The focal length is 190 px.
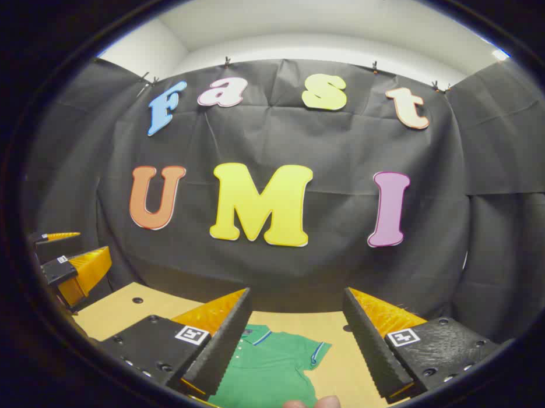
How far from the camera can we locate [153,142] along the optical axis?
0.771m

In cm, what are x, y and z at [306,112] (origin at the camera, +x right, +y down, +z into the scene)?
(13.4, -46.4, 72.5)

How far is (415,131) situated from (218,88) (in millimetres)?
1060

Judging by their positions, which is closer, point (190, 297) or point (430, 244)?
point (430, 244)

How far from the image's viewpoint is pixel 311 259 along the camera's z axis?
2.045ft

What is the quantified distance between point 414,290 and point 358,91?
111.1 centimetres

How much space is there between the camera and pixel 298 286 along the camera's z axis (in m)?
0.636

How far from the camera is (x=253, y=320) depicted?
22.76 inches

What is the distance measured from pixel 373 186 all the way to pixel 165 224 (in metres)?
0.825

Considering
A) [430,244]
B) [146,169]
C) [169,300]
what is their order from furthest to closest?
[146,169] > [169,300] > [430,244]

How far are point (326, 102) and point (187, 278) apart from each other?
106.7 cm

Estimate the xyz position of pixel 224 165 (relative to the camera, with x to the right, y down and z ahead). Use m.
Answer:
(-0.188, -0.170, 0.696)

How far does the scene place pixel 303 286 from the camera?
0.636 m

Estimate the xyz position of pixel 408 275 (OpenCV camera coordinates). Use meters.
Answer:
(0.536, 0.328, 0.550)

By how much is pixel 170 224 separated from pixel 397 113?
1.172 metres

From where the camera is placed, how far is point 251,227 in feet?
2.120

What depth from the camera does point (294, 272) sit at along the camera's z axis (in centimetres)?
62.9

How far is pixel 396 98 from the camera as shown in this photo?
26.25 inches

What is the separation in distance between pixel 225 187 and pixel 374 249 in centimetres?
61.2

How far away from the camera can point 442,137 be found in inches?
21.68

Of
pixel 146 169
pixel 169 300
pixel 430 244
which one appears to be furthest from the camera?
pixel 146 169

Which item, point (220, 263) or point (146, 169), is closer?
point (220, 263)

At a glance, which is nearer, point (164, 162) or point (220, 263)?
point (220, 263)
